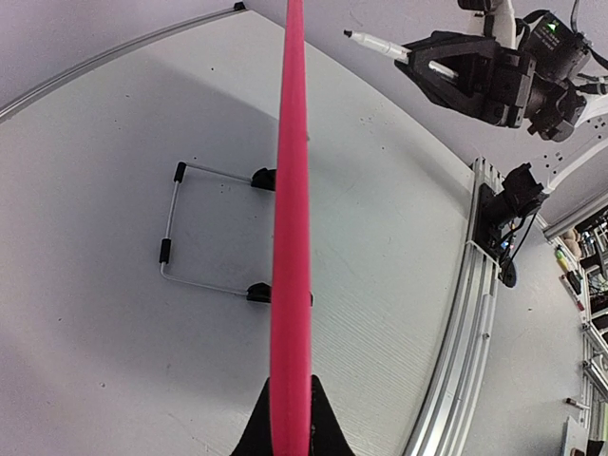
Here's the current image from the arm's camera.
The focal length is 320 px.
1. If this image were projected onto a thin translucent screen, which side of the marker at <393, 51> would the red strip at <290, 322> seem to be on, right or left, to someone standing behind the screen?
right
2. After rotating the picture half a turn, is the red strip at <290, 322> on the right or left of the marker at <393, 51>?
right
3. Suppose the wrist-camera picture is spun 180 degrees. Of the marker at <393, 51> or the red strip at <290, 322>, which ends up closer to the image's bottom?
the marker
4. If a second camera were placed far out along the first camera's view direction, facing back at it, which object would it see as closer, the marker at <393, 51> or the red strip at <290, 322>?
the marker
